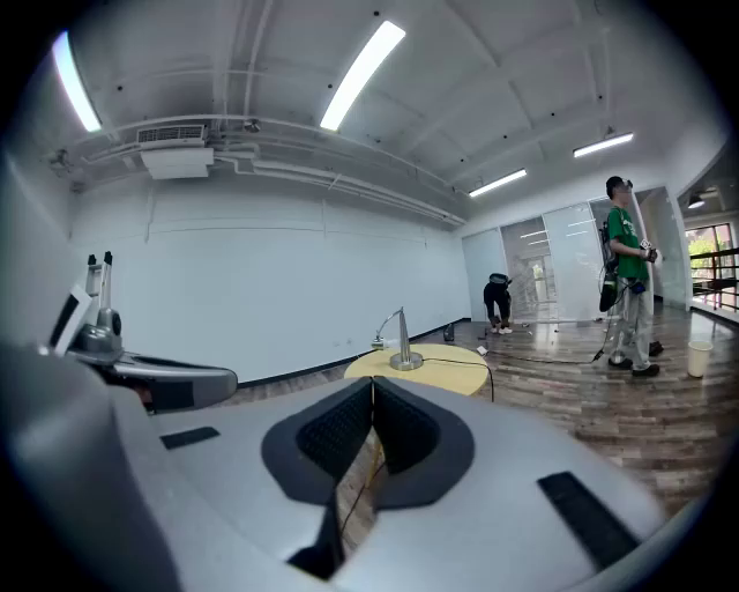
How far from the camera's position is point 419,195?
148.43 inches

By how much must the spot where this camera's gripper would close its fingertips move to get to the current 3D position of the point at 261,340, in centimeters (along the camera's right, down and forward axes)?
(-146.9, 59.5, 198.0)

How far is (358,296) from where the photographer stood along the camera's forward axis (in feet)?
9.680

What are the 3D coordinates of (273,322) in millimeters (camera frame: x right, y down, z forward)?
(-1347, 406, 2201)

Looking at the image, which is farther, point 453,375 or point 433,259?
point 433,259

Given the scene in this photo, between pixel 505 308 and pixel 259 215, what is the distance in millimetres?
4663

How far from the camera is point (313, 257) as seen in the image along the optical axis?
8.552ft

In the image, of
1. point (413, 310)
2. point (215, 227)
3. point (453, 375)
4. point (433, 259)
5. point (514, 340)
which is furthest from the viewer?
point (433, 259)

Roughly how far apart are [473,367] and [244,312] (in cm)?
251.9

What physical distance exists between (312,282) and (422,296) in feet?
7.748

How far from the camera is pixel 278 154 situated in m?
2.152

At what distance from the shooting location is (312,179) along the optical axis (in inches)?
88.24

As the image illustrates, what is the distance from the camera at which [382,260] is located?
10.852ft

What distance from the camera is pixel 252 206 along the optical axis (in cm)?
215.0

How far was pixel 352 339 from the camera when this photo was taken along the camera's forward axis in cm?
280.8

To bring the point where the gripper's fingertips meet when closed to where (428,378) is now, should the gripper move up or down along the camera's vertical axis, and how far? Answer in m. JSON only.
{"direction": "down", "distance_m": 0.257}

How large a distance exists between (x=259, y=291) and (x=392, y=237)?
8.683 feet

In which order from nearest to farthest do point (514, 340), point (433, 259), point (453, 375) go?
1. point (453, 375)
2. point (514, 340)
3. point (433, 259)

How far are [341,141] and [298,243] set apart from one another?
6.234 feet

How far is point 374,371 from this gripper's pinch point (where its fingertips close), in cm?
66.5

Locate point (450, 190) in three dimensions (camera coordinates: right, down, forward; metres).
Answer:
(2.123, -2.713, 3.991)

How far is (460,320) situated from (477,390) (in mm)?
4611

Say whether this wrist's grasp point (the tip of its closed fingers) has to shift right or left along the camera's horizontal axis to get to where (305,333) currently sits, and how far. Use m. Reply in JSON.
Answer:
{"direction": "left", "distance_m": 0.948}

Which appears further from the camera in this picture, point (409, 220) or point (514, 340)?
point (409, 220)

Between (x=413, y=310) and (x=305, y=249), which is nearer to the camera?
(x=305, y=249)

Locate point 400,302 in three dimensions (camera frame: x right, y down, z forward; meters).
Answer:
(0.583, 0.194, 3.421)

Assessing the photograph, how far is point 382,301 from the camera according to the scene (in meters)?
3.204
